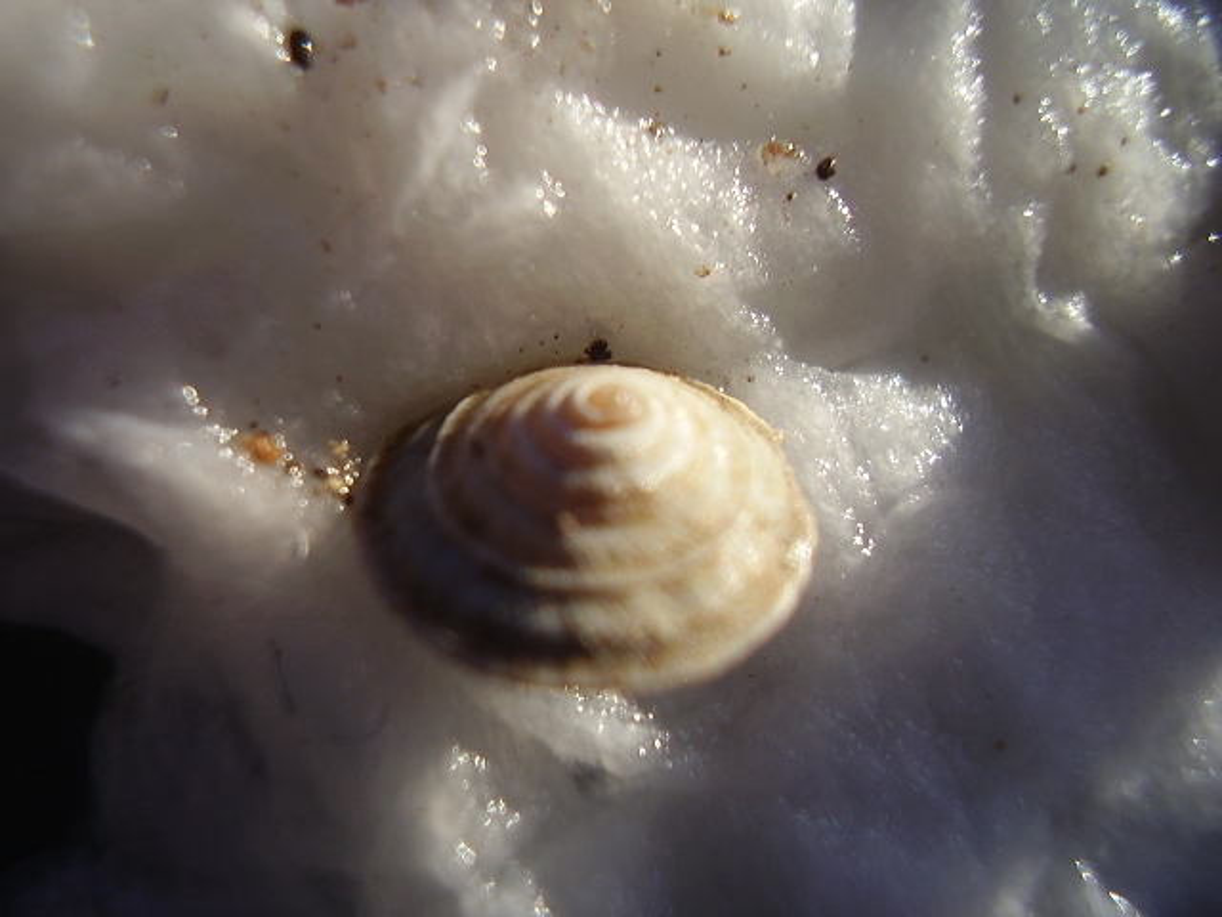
How much length does the snail shell located at (592, 530) have?
Roughly 0.014 metres.
Tell me the distance between the camera and the snail shell located at (592, 530).
Estimated at 0.033 metres.
